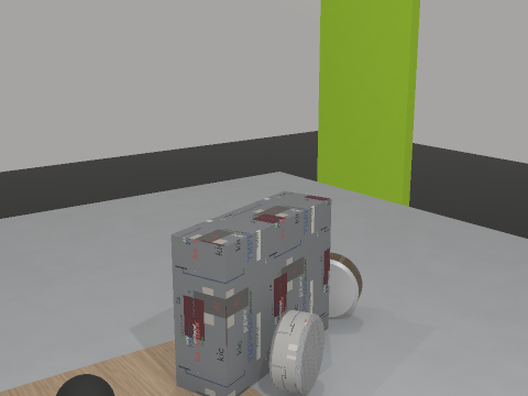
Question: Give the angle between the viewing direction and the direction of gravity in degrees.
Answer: around 75 deg

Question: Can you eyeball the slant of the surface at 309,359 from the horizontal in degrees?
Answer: around 90 deg

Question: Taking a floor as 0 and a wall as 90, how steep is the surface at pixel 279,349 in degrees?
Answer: around 63 deg

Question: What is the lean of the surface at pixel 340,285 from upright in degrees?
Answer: around 0 deg

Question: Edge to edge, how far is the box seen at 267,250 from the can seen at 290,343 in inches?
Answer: around 0.7 in

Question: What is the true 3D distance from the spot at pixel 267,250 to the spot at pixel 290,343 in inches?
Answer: around 4.0 in

